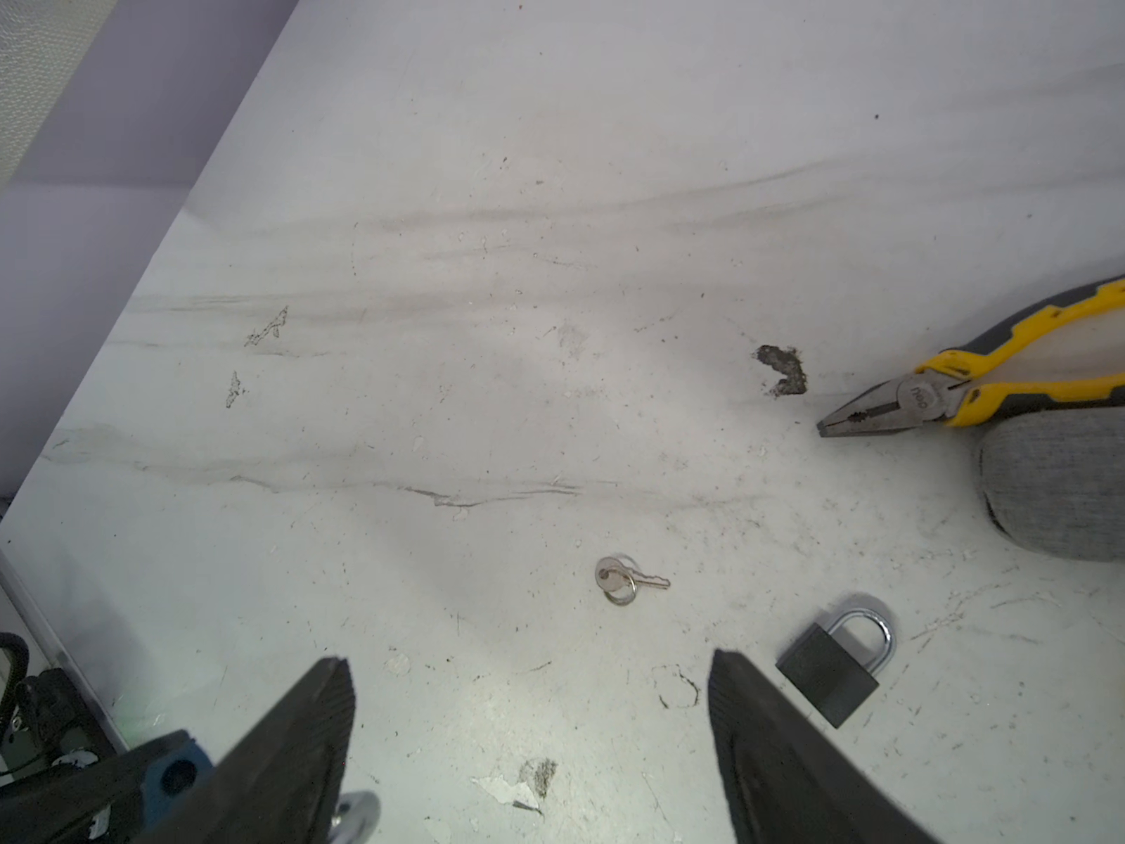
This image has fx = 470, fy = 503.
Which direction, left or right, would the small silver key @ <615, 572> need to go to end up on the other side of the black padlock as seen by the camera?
Right
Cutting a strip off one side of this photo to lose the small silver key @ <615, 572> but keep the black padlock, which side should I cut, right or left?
Left
